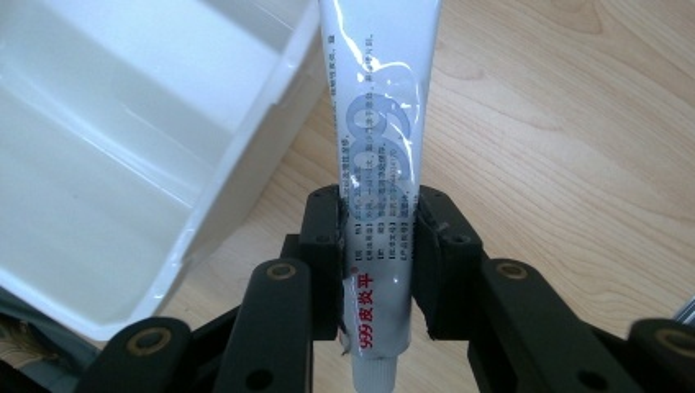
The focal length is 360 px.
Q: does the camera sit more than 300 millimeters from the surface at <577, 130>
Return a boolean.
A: false
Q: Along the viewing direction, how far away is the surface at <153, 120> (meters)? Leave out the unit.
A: 0.256
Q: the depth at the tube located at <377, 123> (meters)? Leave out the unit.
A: 0.082
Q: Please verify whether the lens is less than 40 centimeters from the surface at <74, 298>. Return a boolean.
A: true
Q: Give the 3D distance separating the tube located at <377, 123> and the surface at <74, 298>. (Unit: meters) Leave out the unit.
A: 0.165
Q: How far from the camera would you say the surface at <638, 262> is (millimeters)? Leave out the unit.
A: 251
